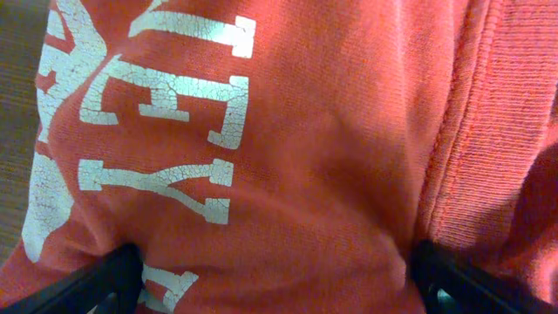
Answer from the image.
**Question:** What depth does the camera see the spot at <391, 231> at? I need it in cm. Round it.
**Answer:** 9 cm

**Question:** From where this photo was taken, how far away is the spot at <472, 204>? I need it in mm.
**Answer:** 86 mm

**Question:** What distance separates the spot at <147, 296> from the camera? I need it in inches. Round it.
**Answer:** 4 in

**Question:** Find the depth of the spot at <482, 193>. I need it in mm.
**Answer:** 85 mm

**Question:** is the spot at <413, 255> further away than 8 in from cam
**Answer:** no

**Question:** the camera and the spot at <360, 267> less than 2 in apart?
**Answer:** no

